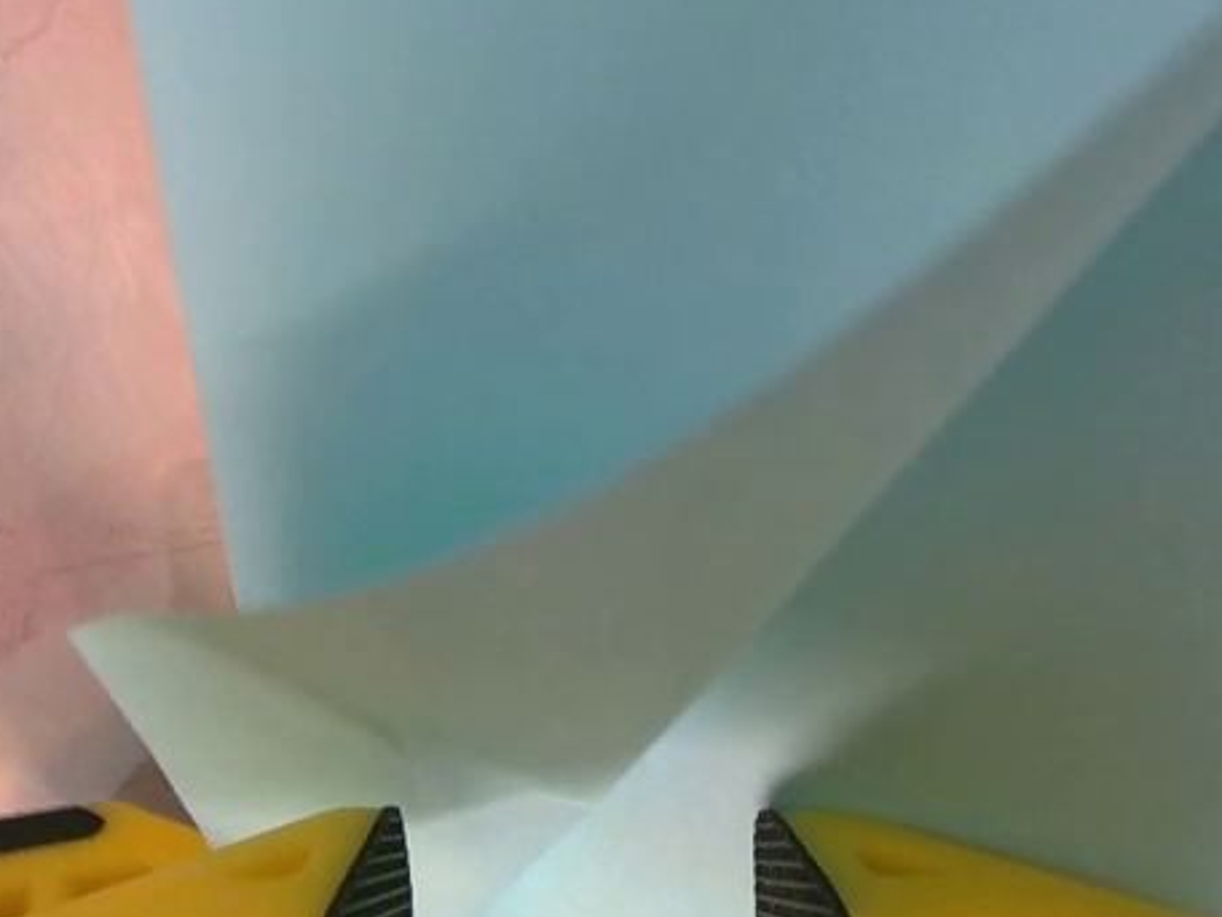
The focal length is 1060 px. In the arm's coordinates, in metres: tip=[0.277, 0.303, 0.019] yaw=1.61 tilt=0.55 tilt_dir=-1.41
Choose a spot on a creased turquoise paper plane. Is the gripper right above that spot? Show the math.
Creased turquoise paper plane: pixel (631, 170)
Where the gripper would land: (629, 799)
Error right in the picture ≈ -0.001 m
Error up in the picture ≈ 0.059 m
Picture right, in the arm's axes = (cos(yaw), sin(yaw)) = (cos(1.61), sin(1.61)) = (-0.039, 0.999)
Picture up, in the arm's axes = (-sin(yaw), cos(yaw)) = (-0.999, -0.039)
Move = error right × picture right + error up × picture up = -0.001 × (-0.039, 0.999) + 0.059 × (-0.999, -0.039) = (-0.059, -0.003) m
Target = tip + move = (0.277, 0.303) + (-0.059, -0.003) = (0.218, 0.300) m
Length of the move = √((-0.059)² + (-0.003)²) = 0.059 m
Lined up (within 0.02 m)? 0.059 ≥ 0.02, so no
